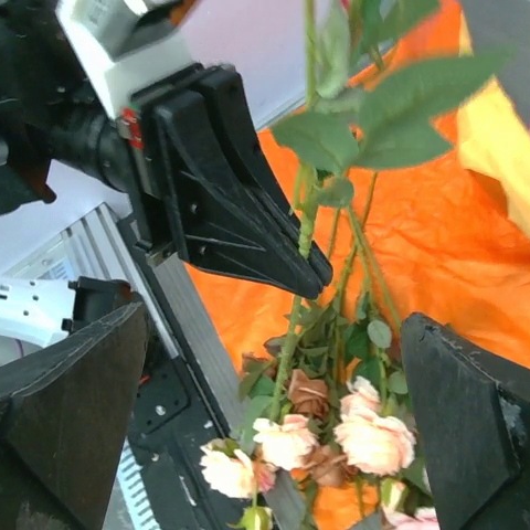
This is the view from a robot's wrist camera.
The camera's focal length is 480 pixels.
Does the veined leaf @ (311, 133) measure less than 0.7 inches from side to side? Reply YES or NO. NO
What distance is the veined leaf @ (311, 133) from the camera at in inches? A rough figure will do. 7 inches
